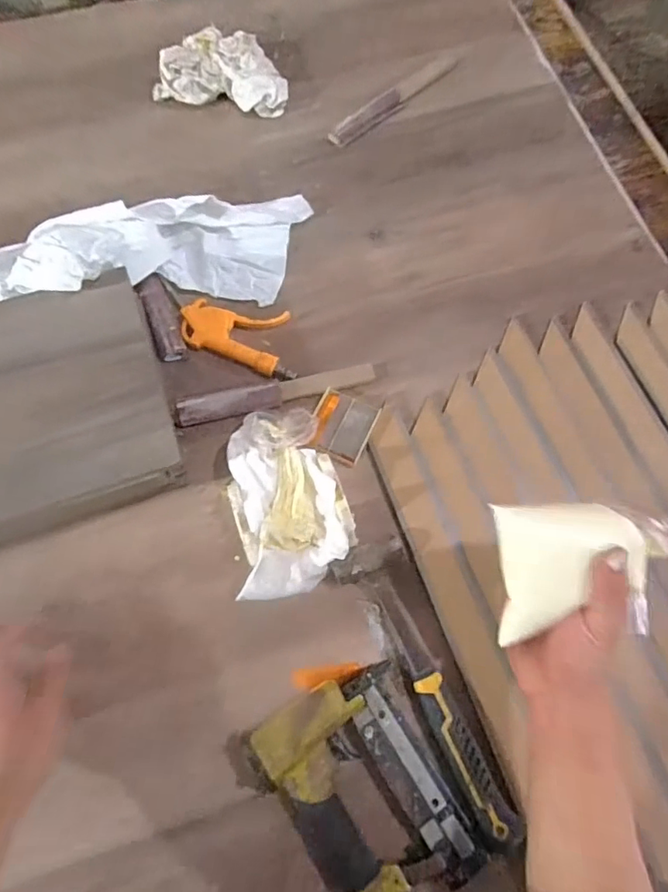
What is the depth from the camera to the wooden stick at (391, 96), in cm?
74.1
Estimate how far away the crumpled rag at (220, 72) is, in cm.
73.2
